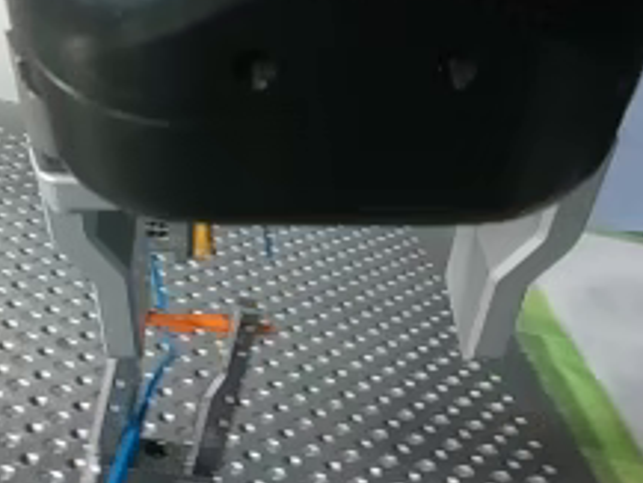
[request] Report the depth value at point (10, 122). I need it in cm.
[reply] 68.4 centimeters
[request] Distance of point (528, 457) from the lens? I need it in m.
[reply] 0.480 meters
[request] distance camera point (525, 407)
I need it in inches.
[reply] 20.6 inches
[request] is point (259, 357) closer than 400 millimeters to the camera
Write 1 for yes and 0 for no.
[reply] 0
